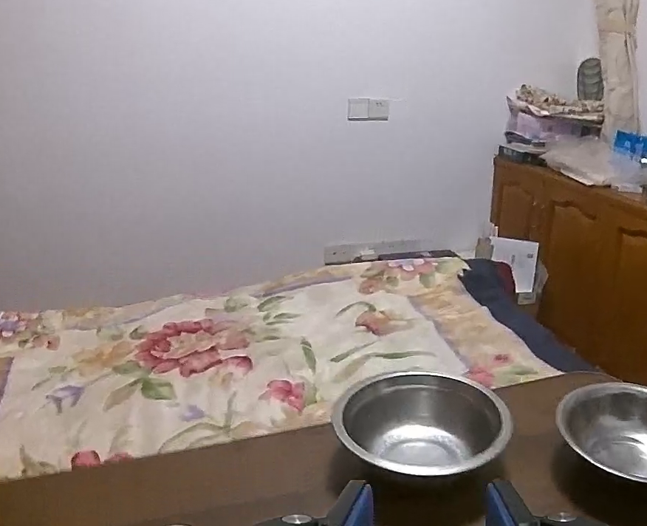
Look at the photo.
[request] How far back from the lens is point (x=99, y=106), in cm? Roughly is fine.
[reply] Looks like 193 centimetres.
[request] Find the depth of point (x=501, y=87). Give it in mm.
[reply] Depth: 2280 millimetres.
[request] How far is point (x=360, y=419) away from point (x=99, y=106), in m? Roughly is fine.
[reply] It's about 1.91 metres.
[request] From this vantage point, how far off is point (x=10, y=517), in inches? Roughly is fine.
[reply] 14 inches.
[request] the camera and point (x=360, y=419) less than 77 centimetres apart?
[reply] Yes
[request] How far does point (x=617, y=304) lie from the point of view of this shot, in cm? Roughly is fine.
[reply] Roughly 164 centimetres from the viewpoint.
